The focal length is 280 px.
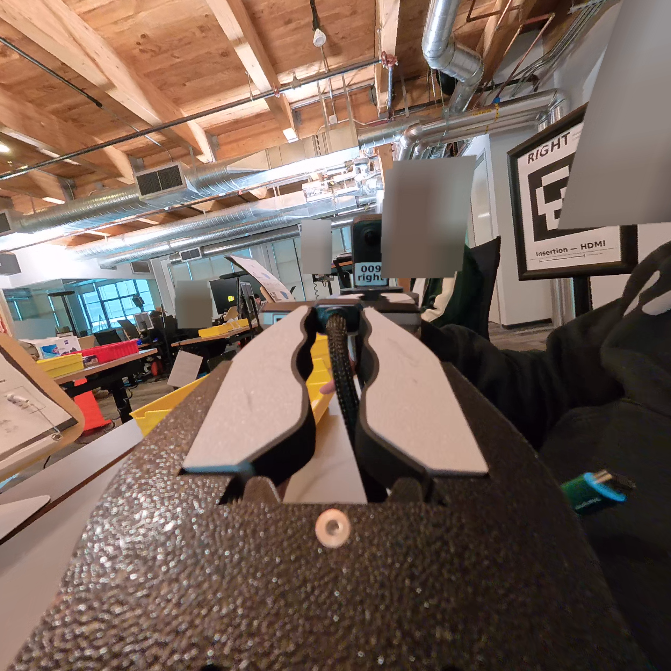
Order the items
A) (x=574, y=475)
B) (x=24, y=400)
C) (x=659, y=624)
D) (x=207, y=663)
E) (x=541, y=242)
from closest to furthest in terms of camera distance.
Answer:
1. (x=207, y=663)
2. (x=659, y=624)
3. (x=574, y=475)
4. (x=24, y=400)
5. (x=541, y=242)

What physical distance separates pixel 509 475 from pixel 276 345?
75mm

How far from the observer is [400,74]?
11.038 ft

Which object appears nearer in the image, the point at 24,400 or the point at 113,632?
the point at 113,632

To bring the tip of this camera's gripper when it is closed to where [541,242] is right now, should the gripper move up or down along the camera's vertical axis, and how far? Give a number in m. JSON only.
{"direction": "up", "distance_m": 0.205}

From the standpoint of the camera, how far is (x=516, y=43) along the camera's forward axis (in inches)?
125.62

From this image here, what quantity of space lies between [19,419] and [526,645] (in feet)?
1.99

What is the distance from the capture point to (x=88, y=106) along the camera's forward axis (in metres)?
3.10

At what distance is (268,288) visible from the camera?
55.50 inches

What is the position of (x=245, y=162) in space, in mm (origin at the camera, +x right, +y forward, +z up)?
(-1125, 3533, 2173)

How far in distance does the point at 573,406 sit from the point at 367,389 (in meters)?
0.37

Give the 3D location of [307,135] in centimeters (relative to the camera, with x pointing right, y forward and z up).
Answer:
(-38.8, 393.0, 279.8)

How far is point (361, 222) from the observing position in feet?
1.01

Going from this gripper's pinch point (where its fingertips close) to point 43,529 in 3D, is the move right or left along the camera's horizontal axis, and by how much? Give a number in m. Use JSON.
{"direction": "left", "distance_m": 0.389}

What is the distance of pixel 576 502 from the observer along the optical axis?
0.510 ft

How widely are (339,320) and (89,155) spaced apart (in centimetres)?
504.3

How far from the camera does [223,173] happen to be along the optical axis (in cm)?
354.5

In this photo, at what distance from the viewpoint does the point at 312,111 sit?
3.82 meters

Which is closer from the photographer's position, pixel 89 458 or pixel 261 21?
pixel 89 458

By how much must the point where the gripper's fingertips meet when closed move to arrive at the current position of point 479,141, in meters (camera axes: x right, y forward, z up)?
(1.926, 3.626, 2.584)

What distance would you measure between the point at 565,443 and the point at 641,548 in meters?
0.11

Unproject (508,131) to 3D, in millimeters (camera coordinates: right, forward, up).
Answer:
(2123, 3458, 2501)

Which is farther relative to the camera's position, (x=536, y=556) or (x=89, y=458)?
(x=89, y=458)

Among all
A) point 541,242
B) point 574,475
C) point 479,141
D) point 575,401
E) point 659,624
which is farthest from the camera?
point 479,141

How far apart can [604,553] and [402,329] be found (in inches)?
8.16

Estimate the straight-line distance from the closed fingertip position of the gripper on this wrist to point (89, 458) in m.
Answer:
0.71

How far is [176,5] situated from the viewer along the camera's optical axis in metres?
2.27
